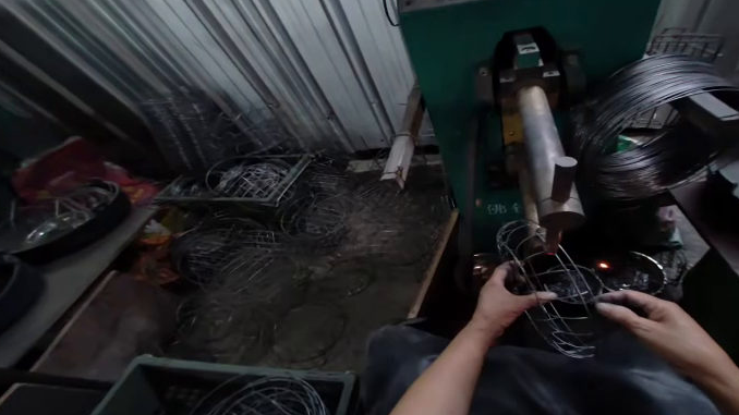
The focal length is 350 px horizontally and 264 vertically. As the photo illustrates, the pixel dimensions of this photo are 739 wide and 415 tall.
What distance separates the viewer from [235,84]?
1423 mm

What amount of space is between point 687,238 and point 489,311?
43.64 inches

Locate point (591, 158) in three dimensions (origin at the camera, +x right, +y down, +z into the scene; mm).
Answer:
(327, -96, 458)

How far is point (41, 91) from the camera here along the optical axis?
1.712m

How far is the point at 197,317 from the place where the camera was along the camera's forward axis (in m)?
1.363

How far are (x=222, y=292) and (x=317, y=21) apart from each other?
49.71 inches

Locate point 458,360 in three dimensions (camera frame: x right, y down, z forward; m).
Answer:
(0.104, 0.230, 0.391)

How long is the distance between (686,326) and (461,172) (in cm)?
50.1

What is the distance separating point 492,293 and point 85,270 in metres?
1.379

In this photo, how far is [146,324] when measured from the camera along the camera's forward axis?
1.385 meters

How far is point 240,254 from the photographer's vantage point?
1396 millimetres

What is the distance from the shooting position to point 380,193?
4.649ft

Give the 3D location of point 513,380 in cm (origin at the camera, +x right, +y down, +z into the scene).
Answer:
(20.6, 32.4, 47.6)

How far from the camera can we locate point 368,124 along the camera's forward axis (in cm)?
146.3

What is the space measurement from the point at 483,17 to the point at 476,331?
0.568 meters

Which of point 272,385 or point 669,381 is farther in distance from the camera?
point 272,385

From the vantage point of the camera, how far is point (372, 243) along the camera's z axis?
1374mm

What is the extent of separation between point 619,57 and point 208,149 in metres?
1.443

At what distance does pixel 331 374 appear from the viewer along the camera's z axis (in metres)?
0.789
